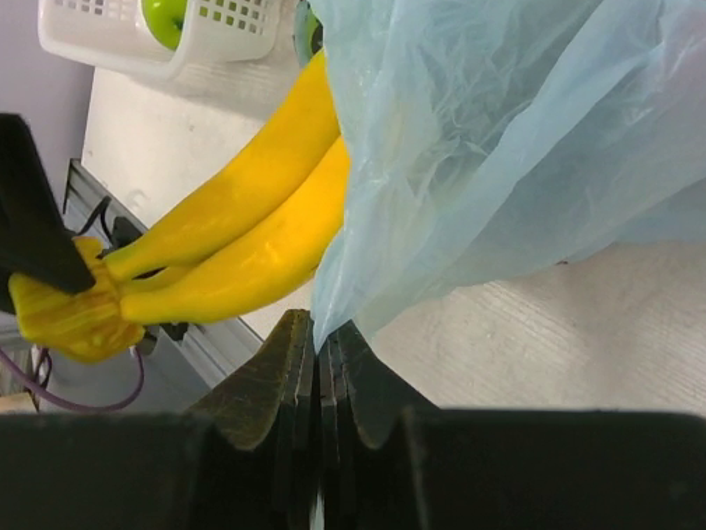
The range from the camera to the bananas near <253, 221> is 24.2 cm.
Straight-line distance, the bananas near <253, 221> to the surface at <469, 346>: 17.0 cm.
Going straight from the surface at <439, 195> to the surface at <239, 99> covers 39.6 cm.
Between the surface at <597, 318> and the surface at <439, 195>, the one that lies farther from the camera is the surface at <597, 318>.
